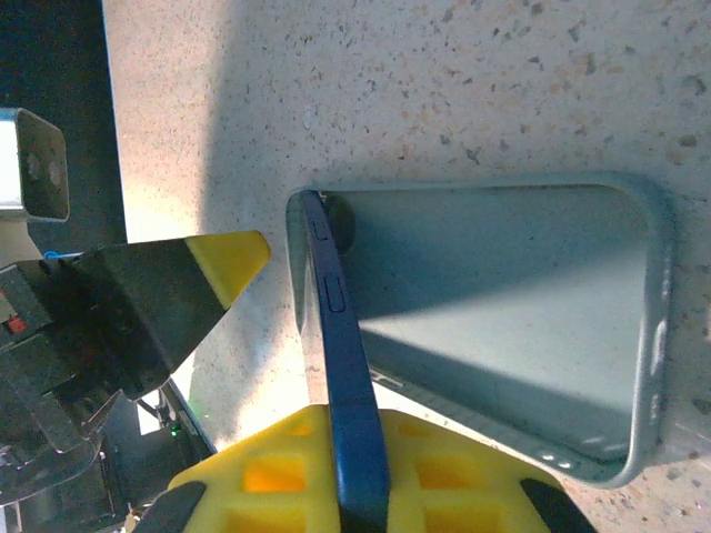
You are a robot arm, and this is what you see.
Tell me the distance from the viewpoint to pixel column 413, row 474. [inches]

2.5

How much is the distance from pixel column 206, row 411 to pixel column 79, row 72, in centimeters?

47.4

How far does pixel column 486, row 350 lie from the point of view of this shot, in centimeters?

13.3

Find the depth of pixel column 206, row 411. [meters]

0.394

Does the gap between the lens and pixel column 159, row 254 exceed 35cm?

No.

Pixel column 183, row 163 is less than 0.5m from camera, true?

Yes.

